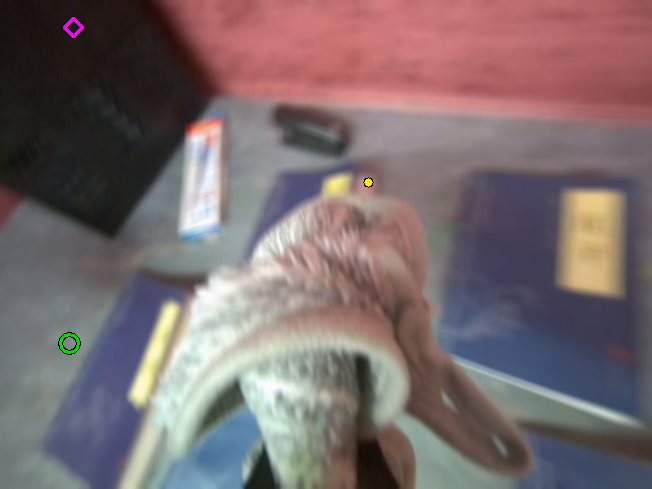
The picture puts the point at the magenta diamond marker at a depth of 29.8 cm.
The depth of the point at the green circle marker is 34.2 cm.
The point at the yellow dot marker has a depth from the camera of 31.0 cm.
